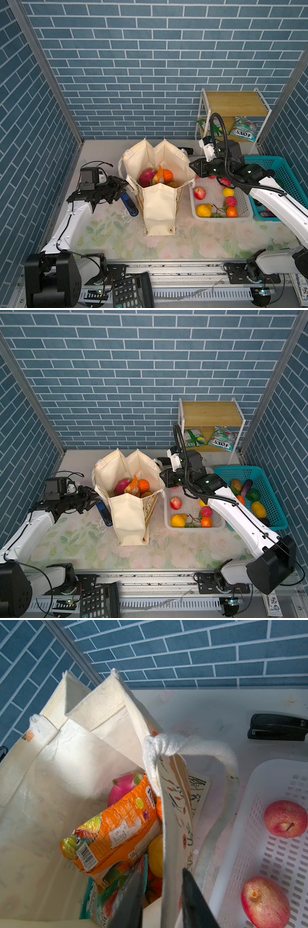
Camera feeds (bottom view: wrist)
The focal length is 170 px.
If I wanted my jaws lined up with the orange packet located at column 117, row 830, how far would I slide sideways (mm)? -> Left: 52 mm.
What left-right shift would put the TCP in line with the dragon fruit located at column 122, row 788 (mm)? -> Left: 58 mm.
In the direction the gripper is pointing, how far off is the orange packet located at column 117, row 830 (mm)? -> Roughly 112 mm.
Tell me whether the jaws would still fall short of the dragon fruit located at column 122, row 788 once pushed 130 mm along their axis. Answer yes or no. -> Yes.
